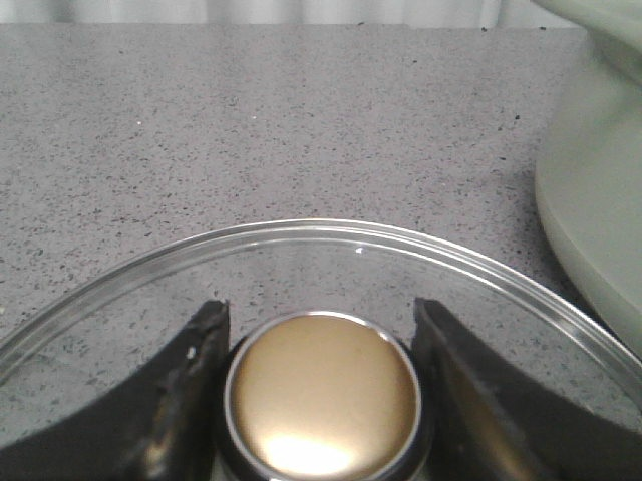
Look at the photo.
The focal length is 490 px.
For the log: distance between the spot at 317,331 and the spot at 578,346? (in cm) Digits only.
13.2
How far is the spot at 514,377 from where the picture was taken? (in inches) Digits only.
3.1
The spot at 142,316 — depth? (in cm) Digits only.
19.7
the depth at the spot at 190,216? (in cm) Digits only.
24.9
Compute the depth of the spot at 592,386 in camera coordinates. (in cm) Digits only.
17.8
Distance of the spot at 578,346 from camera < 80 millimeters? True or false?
False.
